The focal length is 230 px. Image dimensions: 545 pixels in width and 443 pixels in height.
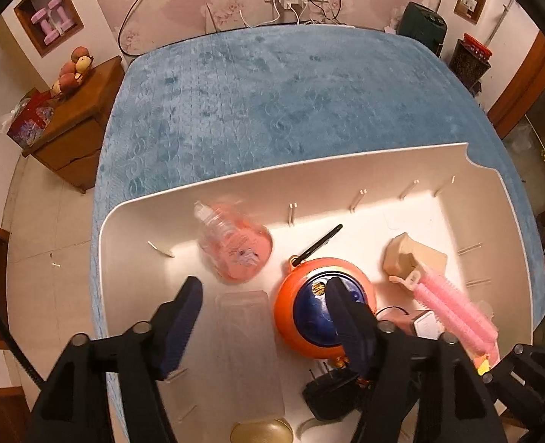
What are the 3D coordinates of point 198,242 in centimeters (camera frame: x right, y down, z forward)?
(-6.4, 1.9, 19.4)

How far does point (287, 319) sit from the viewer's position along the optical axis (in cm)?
14.6

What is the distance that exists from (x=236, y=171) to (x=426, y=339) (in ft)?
0.671

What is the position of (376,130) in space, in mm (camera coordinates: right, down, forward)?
(124, -107, 240)

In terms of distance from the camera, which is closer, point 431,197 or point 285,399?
point 285,399

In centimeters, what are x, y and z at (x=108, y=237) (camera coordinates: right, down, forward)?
(-10.0, 1.0, 11.7)

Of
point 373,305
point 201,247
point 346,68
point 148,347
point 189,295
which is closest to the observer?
point 148,347

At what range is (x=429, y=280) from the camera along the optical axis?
13.7 centimetres

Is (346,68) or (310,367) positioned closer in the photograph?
(310,367)

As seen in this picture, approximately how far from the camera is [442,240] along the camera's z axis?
19.6 centimetres

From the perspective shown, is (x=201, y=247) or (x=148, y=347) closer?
(x=148, y=347)

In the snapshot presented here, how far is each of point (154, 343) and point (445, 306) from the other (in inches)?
6.93

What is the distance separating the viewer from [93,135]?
2.156 ft

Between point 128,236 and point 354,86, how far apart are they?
31.6cm

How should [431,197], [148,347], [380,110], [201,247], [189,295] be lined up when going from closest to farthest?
[148,347] < [189,295] < [201,247] < [431,197] < [380,110]

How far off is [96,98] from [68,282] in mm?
880

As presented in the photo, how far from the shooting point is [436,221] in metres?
0.202

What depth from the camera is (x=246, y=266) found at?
0.527ft

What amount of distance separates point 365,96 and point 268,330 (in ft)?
0.966

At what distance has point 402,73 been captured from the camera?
287 millimetres

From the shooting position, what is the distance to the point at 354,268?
6.31 inches

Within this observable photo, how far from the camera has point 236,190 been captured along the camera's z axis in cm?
13.6
